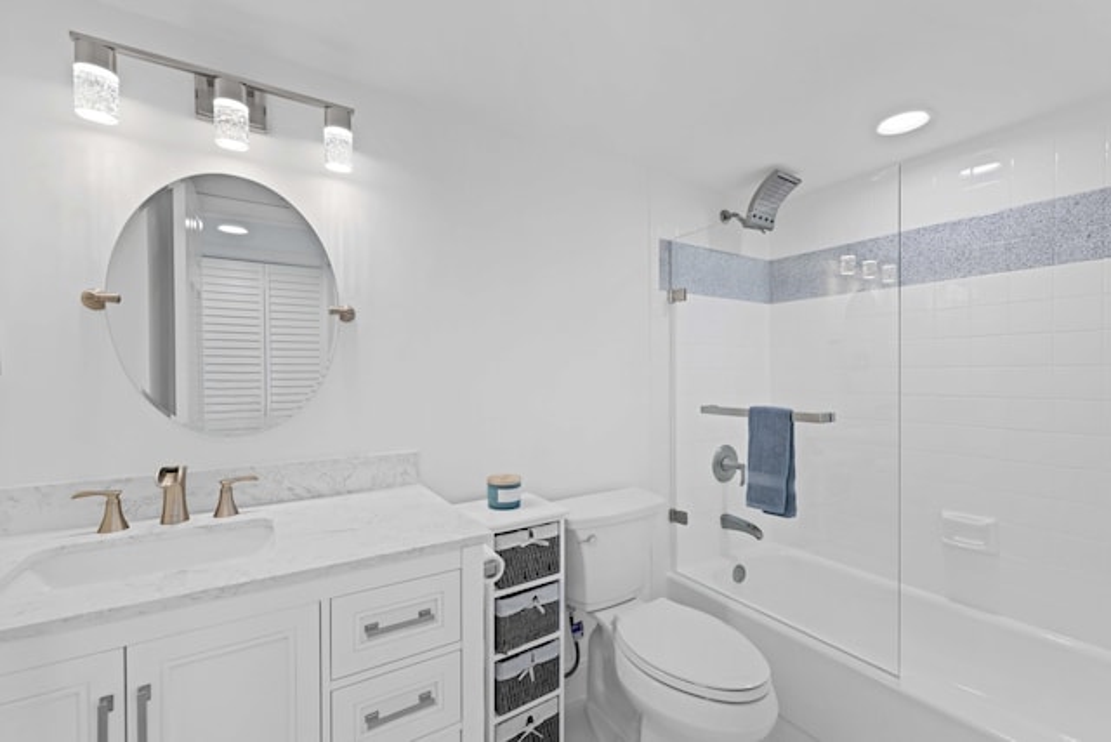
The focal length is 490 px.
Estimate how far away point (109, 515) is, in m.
1.157
